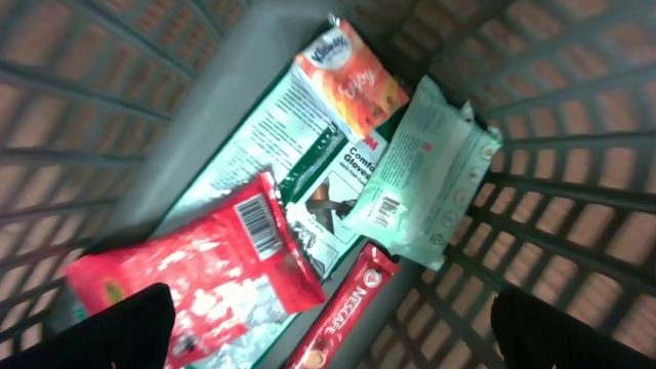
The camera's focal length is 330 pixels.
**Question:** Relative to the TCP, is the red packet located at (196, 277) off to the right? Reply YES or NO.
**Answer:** NO

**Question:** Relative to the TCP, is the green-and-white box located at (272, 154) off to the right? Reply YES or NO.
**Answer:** NO

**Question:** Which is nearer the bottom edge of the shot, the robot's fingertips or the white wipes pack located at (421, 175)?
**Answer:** the robot's fingertips

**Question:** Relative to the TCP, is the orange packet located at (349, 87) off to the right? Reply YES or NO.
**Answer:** YES

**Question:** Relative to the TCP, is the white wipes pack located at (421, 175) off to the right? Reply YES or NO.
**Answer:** YES

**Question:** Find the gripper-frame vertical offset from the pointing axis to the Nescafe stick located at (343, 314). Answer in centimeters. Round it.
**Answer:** 15 down

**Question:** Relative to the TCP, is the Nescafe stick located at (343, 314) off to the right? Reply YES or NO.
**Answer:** YES

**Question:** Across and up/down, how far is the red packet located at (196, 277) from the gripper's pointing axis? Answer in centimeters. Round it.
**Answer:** 9 to the left and 9 down

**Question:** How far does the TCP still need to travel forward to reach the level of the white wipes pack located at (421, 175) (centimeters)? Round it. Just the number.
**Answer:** 16

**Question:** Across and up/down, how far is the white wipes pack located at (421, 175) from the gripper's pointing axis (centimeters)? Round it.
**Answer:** 7 to the right and 3 down

